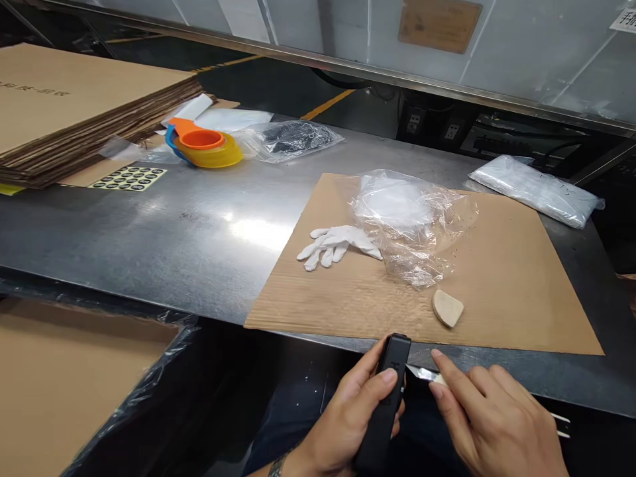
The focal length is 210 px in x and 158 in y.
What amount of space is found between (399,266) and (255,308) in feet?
0.757

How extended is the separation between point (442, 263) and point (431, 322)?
4.87 inches

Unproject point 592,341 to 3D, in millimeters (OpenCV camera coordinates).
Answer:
(434, 227, 222)

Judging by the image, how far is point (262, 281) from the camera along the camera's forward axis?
0.381m

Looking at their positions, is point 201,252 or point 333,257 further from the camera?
point 201,252

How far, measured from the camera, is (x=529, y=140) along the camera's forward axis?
112.1cm

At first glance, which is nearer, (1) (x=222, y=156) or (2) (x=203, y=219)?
(2) (x=203, y=219)

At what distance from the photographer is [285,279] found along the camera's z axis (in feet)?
1.231

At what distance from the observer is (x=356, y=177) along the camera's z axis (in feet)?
1.646

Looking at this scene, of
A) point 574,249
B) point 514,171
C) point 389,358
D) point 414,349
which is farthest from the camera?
point 514,171

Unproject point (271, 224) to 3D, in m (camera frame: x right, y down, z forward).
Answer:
(-0.082, -0.034, 0.451)

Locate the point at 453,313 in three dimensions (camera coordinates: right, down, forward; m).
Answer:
(0.197, 0.152, 0.271)

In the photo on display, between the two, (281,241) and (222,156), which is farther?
(222,156)

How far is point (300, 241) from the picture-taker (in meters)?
0.414

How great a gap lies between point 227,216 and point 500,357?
55.6 centimetres

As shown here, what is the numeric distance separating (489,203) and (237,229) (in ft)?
1.827

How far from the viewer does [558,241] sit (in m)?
0.333

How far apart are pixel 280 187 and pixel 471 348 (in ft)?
1.753

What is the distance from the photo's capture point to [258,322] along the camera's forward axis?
0.341 m

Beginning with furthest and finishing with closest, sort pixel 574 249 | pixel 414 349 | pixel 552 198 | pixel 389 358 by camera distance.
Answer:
pixel 552 198
pixel 574 249
pixel 414 349
pixel 389 358

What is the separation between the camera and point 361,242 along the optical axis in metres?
0.370

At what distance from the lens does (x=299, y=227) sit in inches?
17.12

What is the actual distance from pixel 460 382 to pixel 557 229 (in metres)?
0.513
